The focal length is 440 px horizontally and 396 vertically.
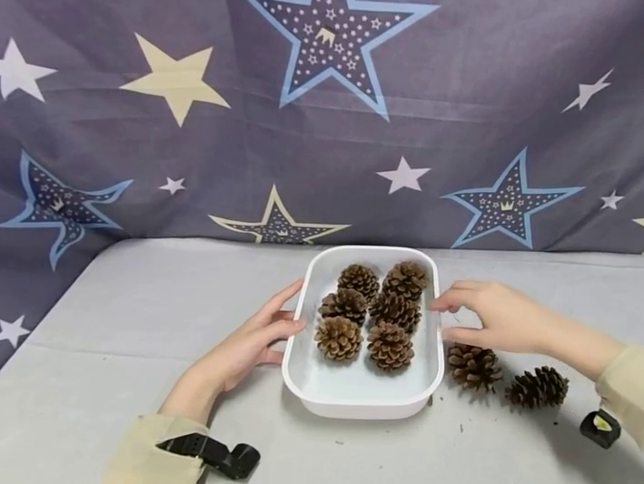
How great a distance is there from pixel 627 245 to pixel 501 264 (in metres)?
0.20

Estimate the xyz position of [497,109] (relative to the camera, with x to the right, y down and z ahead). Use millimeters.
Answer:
(189, -160, 452)

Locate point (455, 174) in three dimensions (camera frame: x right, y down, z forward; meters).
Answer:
(0.170, -0.096, 0.544)

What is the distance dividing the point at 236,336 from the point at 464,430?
0.26 metres

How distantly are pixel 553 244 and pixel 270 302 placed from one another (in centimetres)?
42.5

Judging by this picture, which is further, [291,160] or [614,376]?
[291,160]

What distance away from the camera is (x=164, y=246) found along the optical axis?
734 mm

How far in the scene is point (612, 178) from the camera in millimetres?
528

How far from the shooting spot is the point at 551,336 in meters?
0.35

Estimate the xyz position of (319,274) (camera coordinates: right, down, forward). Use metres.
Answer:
(-0.002, 0.047, 0.576)

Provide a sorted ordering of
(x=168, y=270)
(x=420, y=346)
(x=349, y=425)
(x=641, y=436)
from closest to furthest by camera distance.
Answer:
(x=641, y=436) → (x=349, y=425) → (x=420, y=346) → (x=168, y=270)

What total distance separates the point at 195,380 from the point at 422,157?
354mm

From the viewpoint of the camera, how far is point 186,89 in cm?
55.1

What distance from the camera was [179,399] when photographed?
43.0 cm

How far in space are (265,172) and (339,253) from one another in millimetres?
151

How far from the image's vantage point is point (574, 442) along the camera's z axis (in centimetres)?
40.3

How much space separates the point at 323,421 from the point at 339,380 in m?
0.05

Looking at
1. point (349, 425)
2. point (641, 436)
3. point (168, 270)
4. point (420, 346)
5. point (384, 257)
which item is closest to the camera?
point (641, 436)

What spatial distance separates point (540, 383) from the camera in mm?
420

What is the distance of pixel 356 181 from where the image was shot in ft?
1.82

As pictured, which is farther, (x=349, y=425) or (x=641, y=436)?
(x=349, y=425)

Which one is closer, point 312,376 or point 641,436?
point 641,436

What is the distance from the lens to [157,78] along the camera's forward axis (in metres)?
0.54
